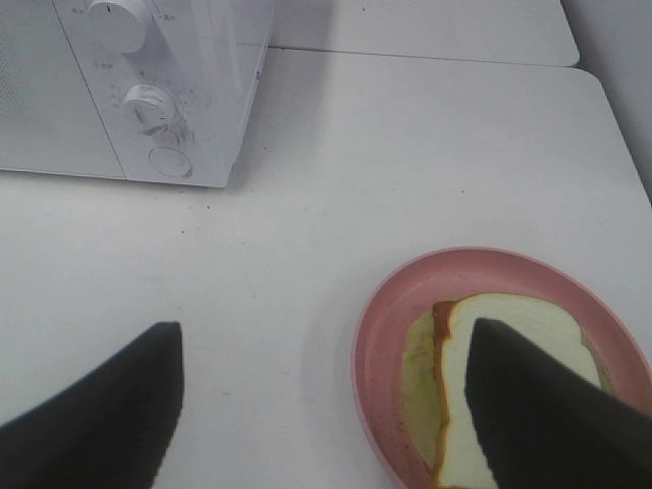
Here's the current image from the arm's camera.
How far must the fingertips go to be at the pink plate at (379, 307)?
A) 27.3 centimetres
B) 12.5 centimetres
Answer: A)
